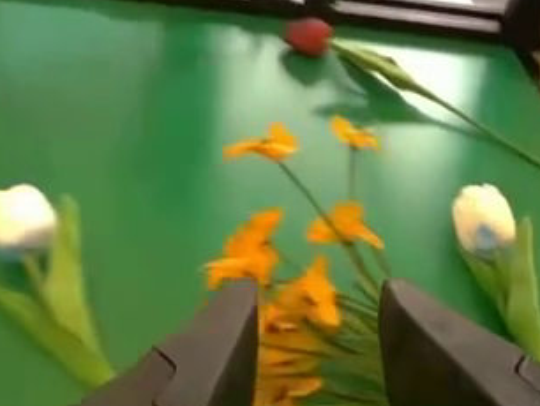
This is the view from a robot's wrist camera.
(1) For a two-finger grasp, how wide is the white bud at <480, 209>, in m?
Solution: ~0.035 metres
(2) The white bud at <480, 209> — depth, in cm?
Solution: ~36.0 centimetres
